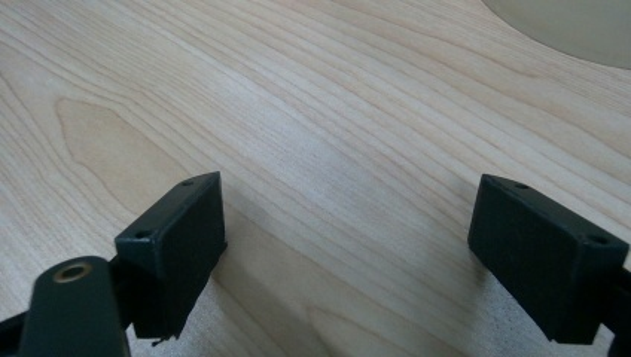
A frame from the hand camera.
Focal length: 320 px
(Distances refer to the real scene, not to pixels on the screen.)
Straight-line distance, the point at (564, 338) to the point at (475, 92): 9.6 cm.
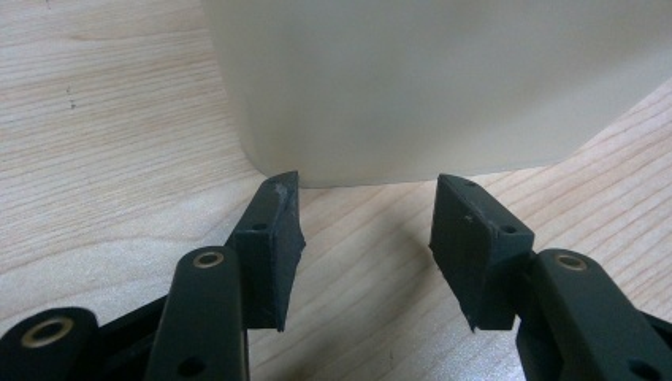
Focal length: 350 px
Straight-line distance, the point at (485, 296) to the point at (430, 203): 5.2 cm.
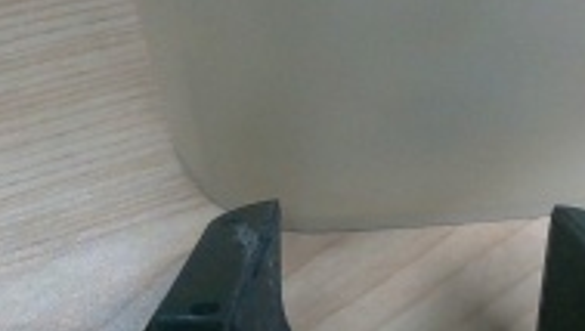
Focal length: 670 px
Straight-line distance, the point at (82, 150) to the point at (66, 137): 0.4 cm.
